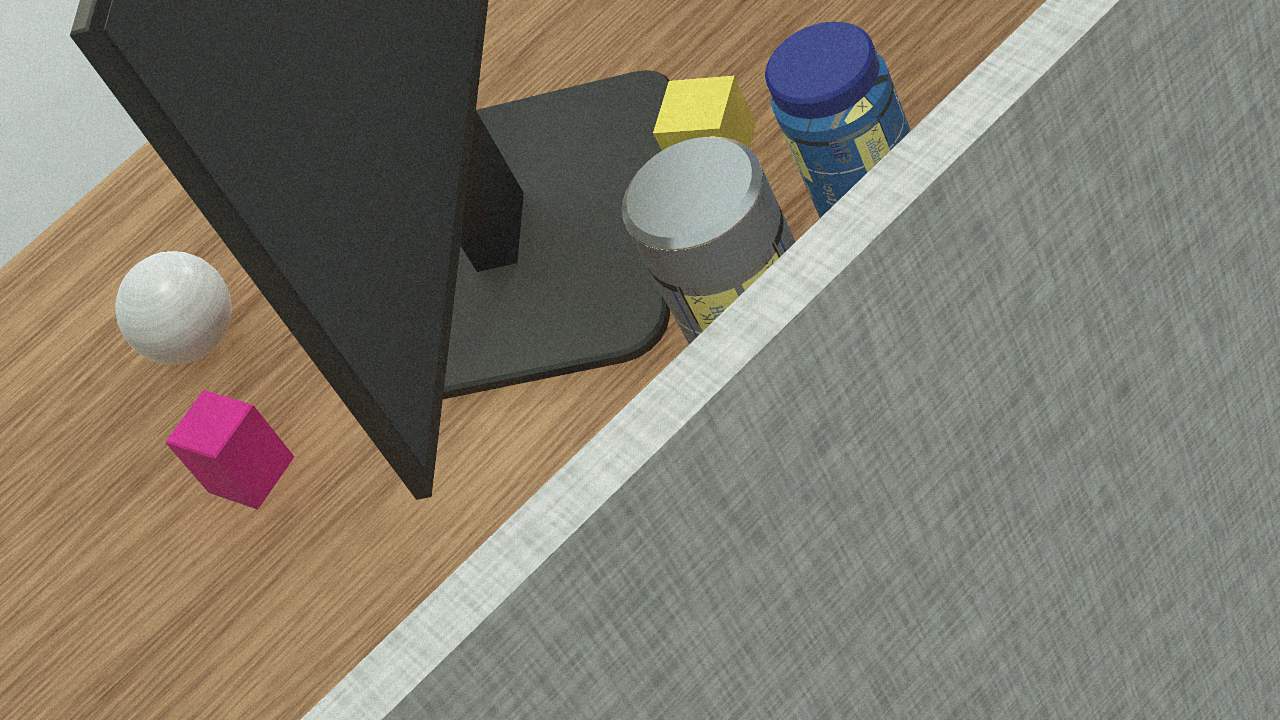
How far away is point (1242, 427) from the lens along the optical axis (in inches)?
32.35

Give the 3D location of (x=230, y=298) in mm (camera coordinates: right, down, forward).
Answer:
(-242, -36, 1305)

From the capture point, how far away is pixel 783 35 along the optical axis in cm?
131.1

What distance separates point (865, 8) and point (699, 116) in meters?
0.140

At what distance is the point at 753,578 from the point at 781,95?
1.617ft

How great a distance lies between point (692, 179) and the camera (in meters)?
1.102

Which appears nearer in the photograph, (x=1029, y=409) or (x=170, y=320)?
(x=1029, y=409)

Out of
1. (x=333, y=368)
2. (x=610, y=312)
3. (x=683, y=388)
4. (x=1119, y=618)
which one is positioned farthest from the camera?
(x=610, y=312)

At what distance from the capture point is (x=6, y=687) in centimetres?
120.6

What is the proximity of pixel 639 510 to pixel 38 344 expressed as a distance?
84.7 cm

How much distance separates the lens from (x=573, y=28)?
54.48 inches

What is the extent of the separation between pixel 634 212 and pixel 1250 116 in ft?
1.389

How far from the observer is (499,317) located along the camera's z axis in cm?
123.5

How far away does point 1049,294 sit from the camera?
70.2 centimetres

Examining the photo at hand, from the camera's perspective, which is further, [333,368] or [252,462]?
[252,462]

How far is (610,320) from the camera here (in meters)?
1.203

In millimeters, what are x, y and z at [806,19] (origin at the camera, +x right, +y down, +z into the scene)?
(99, -202, 1313)

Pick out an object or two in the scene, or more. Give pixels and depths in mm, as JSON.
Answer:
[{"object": "monitor", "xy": [382, 188], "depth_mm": 1062}, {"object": "block", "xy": [230, 449], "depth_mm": 1193}]
